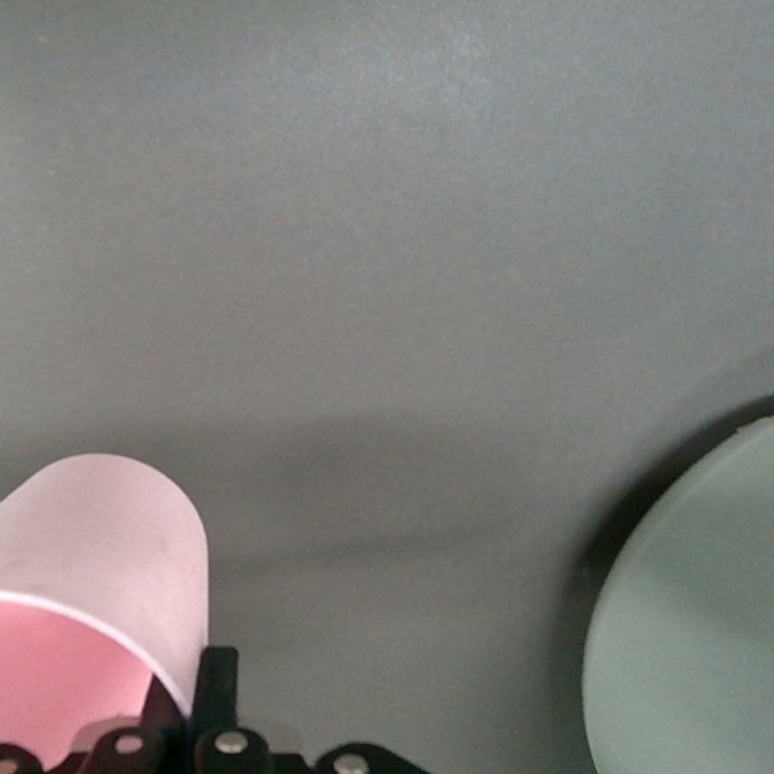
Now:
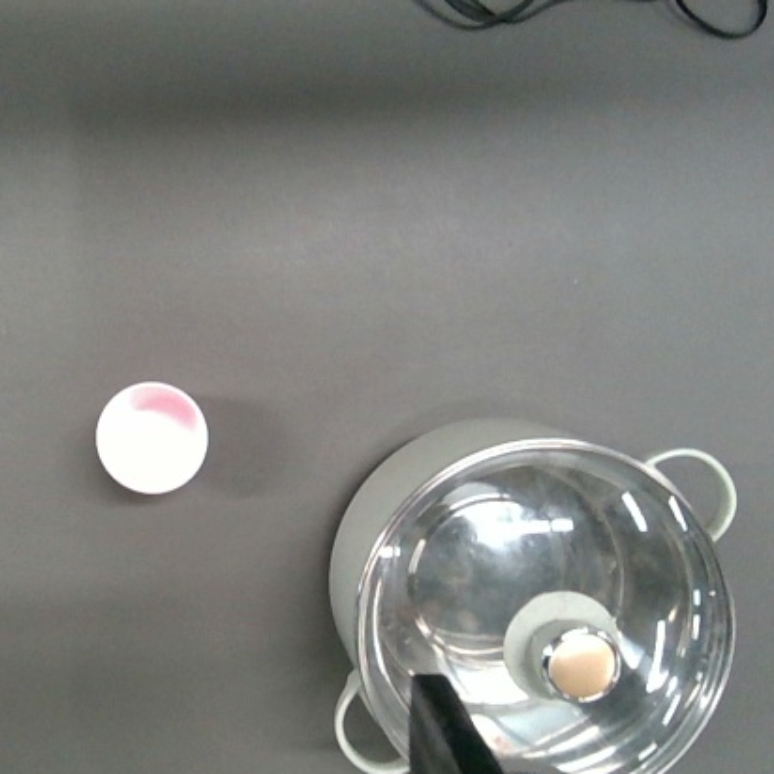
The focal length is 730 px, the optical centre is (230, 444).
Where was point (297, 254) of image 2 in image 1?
[477, 59]
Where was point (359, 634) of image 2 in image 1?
out of view
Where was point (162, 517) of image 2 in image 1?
[259, 607]
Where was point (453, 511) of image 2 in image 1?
out of view
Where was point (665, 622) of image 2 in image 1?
out of view
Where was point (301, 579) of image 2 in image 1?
[520, 679]
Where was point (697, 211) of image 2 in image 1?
out of view
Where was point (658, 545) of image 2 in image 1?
out of view
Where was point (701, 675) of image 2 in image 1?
out of view
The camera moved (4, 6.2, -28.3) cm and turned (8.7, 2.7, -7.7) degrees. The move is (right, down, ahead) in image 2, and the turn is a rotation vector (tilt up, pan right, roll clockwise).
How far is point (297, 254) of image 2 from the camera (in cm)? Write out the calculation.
In image 1: (477, 59)
Lens distortion: small
Without the rotation = (477, 59) rotated by (-8.7, -2.7, 7.7) degrees = (464, 226)
Shift in x = 464 − 297 = 167 px
Pixels from centre = 464 − 230 = 234 px
Depth = (focal length × move right − pixels from centre × move ahead) ÷ shift = (730 × 4 − 234 × (-28.3)) ÷ 167 = (2920 − (-6622.2)) ÷ 167 = 9542.2 ÷ 167 = 57.1 cm
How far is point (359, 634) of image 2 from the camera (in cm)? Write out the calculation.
In image 1: out of view, so can't triangulate
Depth ≈ 46.9 cm
